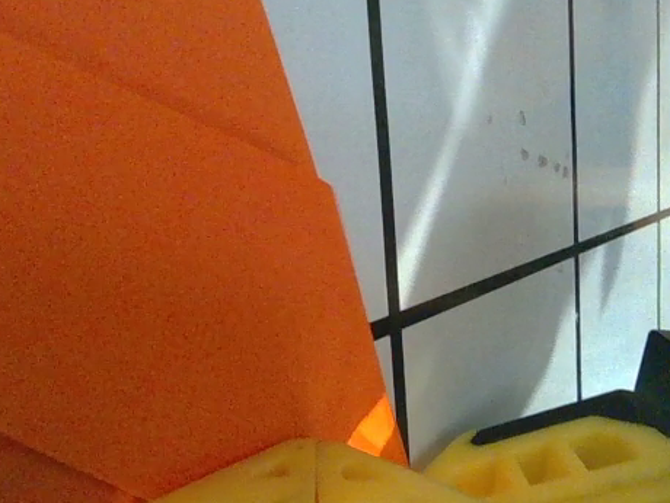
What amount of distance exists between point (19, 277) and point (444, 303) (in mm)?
93

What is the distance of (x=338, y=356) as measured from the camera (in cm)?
10.0

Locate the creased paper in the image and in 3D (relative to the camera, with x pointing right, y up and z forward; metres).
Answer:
(86,200), at (-0.029, 0.006, 0.067)

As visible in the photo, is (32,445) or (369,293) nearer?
(32,445)

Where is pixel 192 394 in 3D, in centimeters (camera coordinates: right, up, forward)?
(-2.0, -2.0, 7.8)

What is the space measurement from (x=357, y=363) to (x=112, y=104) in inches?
2.36

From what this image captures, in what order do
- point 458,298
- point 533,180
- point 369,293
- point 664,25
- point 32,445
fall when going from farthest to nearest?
point 664,25
point 533,180
point 458,298
point 369,293
point 32,445

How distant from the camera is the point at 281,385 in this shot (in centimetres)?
9.0

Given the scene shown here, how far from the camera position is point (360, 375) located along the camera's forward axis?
10.4cm

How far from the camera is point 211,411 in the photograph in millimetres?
80

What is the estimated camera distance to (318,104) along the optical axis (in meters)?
0.099

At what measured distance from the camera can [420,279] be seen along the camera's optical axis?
0.124 meters

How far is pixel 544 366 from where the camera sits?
175 millimetres

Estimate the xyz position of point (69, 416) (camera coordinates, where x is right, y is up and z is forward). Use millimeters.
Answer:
(-31, -19, 66)

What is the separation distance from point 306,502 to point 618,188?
0.635 ft

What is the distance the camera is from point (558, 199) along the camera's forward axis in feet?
0.586

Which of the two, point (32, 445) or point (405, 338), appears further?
point (405, 338)
